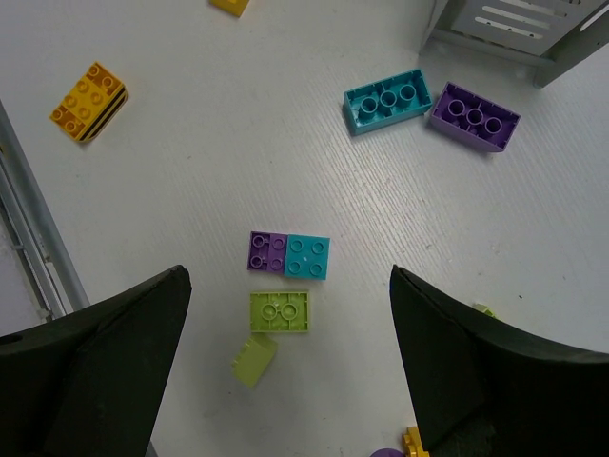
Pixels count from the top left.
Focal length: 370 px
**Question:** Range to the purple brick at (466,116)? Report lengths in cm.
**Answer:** Looks like 29.2 cm.

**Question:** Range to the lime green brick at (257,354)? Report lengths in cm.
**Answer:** Looks like 28.4 cm.

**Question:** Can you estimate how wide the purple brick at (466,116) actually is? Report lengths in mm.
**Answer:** 36 mm wide.

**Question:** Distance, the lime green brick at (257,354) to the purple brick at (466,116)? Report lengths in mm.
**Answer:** It comes to 247 mm.

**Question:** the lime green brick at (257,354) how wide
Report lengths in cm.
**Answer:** About 2.2 cm across.

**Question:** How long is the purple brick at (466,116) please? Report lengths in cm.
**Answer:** Roughly 6.3 cm at its longest.

